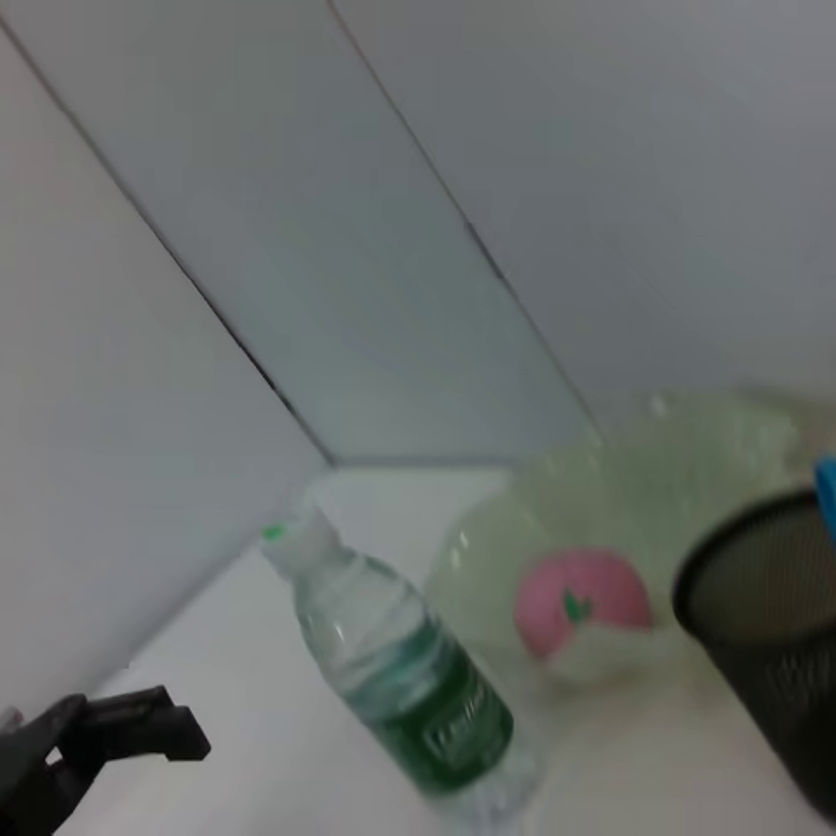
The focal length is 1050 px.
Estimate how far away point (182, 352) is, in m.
0.987
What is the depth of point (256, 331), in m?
0.977
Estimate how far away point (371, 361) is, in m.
0.867
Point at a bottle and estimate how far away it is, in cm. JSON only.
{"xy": [373, 634], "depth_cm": 44.7}
